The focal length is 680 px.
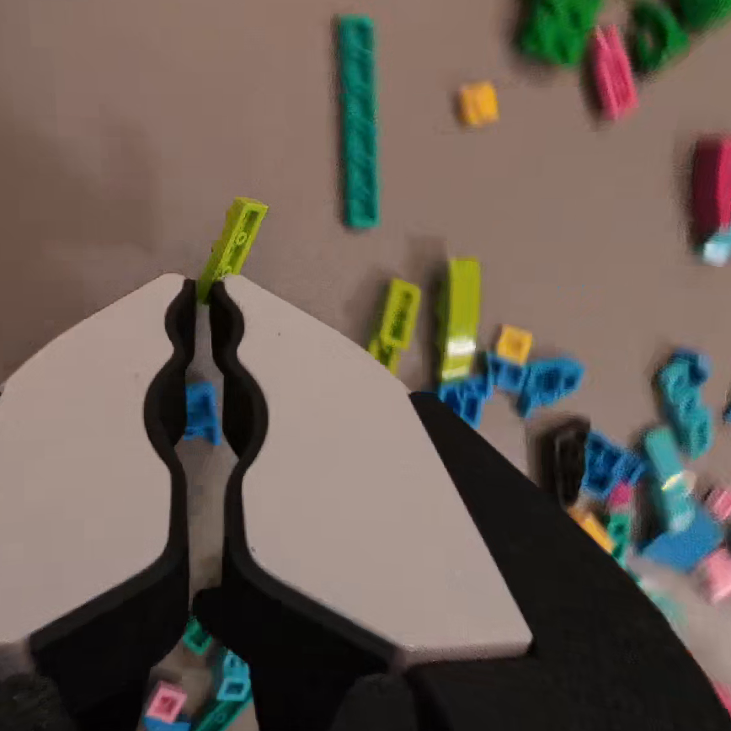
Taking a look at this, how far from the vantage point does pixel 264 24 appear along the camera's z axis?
0.148m

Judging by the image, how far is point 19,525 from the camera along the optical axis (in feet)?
0.230

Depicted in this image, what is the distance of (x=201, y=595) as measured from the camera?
17.4 centimetres

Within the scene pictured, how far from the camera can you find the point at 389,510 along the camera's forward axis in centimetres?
8.2

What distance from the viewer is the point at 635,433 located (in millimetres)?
236

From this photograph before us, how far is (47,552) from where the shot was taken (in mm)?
68

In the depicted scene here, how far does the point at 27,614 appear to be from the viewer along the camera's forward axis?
2.44 inches

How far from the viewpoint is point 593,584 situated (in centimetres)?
7.8
